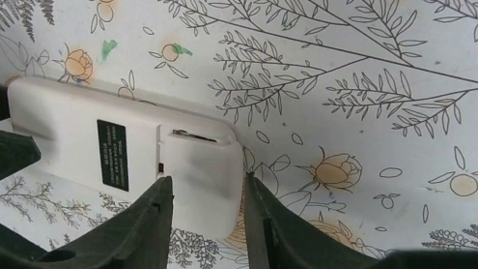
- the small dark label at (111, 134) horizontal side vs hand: Left
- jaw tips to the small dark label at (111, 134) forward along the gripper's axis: 38 millimeters
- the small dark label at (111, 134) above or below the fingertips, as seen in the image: Above
